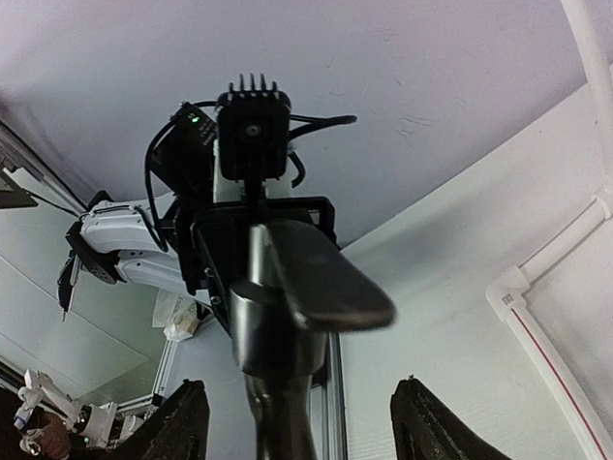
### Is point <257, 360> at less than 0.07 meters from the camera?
nope

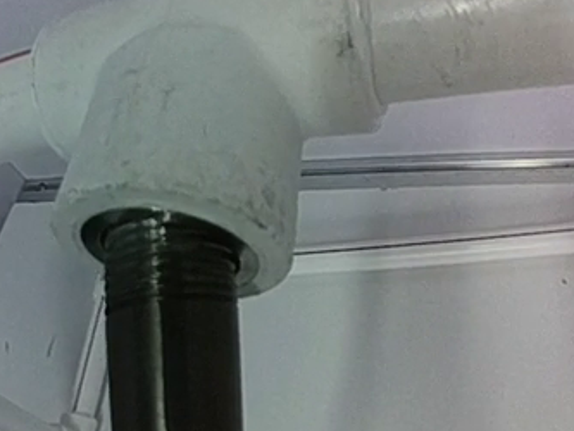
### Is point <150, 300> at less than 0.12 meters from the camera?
yep

